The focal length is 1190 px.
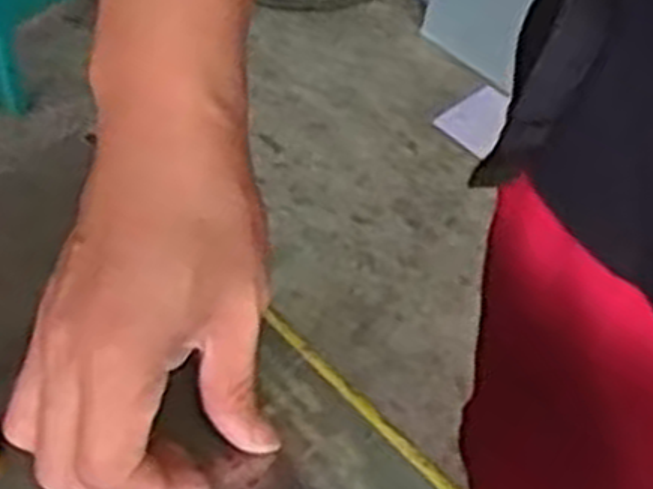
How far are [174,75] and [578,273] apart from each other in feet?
0.76

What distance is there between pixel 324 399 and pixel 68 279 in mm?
121

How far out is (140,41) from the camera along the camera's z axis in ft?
1.33

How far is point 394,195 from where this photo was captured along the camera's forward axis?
155.6cm

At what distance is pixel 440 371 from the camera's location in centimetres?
138.1

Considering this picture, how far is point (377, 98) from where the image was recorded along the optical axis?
64.08 inches

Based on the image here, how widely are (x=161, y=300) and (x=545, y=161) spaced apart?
0.653 ft

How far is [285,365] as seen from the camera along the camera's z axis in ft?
1.58

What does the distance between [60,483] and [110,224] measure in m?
0.09

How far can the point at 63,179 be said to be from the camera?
1.799ft

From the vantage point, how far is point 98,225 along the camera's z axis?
407mm

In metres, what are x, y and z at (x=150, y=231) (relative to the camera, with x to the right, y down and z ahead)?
(-0.059, -0.004, 0.396)

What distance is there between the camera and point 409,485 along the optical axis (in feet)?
1.48

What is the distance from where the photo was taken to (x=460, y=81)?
1669mm

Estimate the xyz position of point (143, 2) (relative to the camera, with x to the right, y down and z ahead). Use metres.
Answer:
(-0.063, -0.084, 0.406)

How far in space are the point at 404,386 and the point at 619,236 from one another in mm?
869

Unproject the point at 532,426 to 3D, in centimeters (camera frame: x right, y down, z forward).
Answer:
(11.3, 10.1, 67.5)

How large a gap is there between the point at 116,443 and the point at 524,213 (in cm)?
24.0
